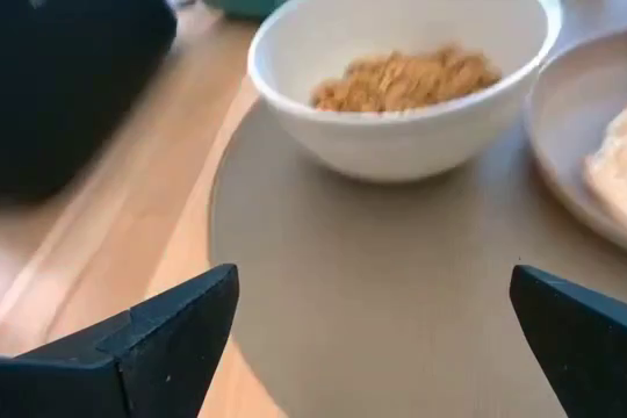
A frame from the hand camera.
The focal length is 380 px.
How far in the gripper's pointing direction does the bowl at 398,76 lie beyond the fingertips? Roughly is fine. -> 0.15m.
